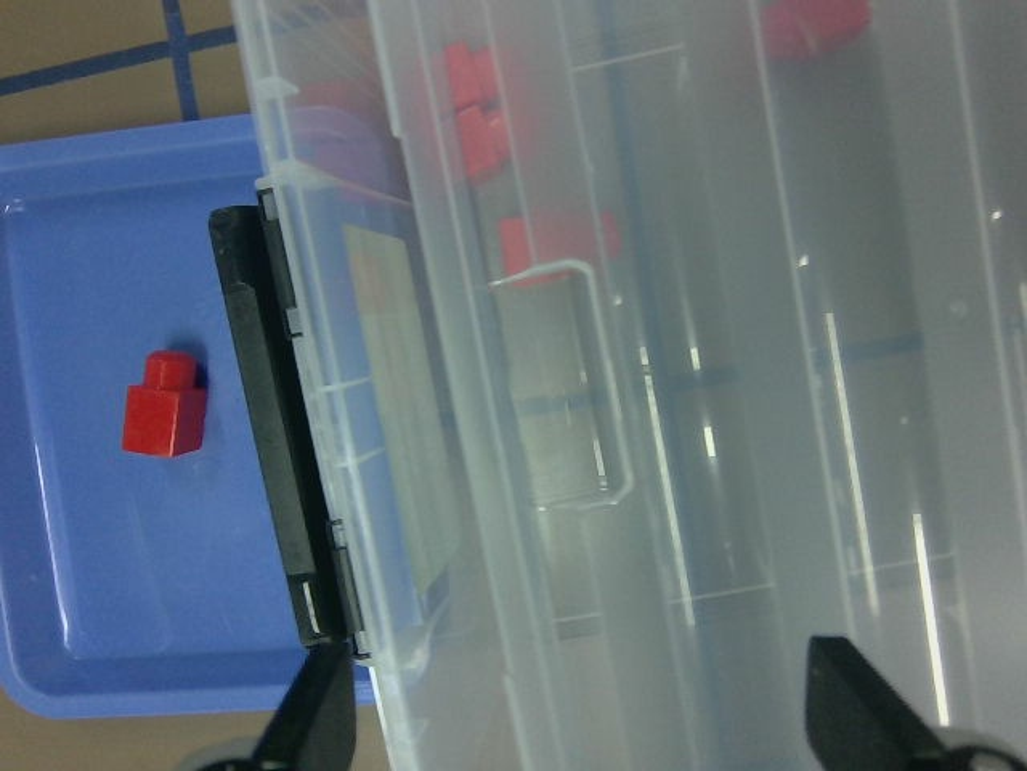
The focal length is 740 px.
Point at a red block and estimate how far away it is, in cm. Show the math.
Pixel: (166, 408)
Edges: (160, 455), (171, 352)
Apparent size = sqrt((171 - 160)^2 + (455 - 352)^2) = 104 px
Physical size: about 5.7 cm
Depth = focal length * physical size / apparent size = 740 * 5.7 / 104 = 40.6 cm
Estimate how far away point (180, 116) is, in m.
0.426
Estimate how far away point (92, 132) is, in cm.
43.3
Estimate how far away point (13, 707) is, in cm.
47.0
